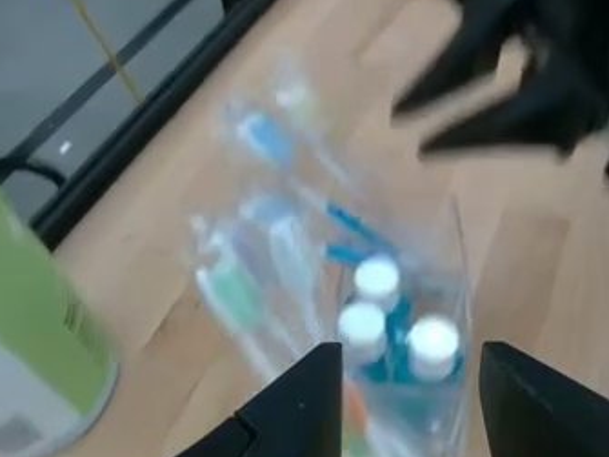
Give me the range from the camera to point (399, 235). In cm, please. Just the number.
42.3
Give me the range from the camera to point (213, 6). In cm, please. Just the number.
233.6
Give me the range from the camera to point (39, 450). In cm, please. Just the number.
33.9
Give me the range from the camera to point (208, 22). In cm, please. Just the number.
226.1
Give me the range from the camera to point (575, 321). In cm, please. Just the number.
36.2
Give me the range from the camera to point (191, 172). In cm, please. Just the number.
49.0
